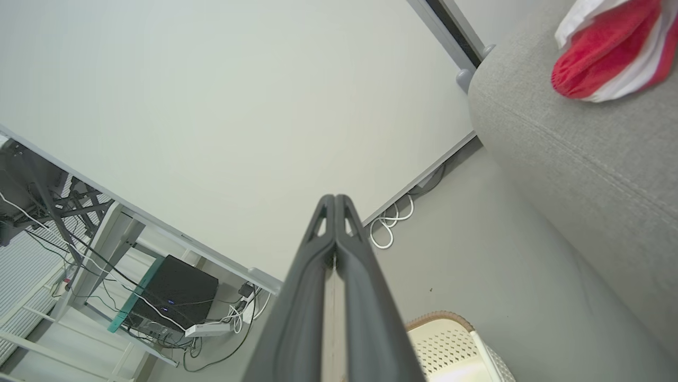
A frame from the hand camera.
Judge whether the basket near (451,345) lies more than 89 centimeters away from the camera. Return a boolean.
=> false
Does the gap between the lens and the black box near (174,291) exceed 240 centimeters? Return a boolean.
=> false
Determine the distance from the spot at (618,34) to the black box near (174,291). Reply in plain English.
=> Around 240.2 centimeters.
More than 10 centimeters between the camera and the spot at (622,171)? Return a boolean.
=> true
